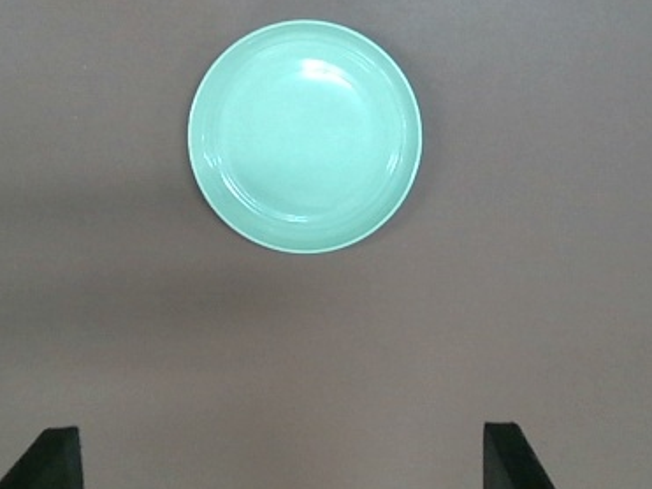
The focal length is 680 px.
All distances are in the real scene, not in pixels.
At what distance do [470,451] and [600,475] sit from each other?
13.0cm

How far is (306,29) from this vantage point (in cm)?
55.5

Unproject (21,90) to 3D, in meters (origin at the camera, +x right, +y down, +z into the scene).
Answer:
(-0.267, -0.135, 0.585)

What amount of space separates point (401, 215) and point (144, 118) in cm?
24.2

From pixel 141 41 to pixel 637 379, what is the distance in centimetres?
54.8

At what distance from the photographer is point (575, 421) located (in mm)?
659

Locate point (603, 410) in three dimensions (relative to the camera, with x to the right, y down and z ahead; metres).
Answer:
(0.263, 0.157, 0.656)

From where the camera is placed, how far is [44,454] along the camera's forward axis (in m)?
0.138

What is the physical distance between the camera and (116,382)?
652mm

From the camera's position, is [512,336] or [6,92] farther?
[512,336]

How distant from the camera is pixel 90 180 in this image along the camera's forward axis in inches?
23.80

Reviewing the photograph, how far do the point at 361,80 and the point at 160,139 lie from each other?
0.602ft

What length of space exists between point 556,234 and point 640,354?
143 millimetres

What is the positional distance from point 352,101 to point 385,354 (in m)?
0.236

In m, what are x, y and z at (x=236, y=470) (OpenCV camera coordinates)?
(-0.086, 0.217, 0.674)

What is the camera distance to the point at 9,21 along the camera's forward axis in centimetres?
57.1

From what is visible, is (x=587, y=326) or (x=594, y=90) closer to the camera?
(x=594, y=90)

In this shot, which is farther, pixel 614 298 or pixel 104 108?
pixel 614 298

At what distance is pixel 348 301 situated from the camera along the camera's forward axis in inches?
24.83

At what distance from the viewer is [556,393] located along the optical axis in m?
0.652

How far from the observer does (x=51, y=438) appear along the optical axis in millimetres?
148
